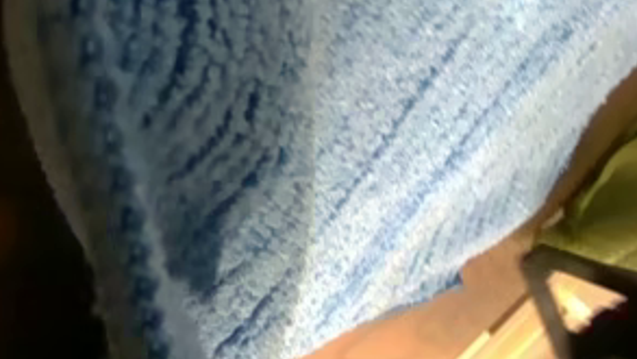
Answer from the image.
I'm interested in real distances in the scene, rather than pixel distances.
Input: Checking: how far is the point at 594,170 from the point at 388,255?
Output: 358 millimetres
Input: Say the depth of the point at 529,157.
Output: 269 millimetres
Input: Depth to the point at 631,20, please.
Output: 250 millimetres
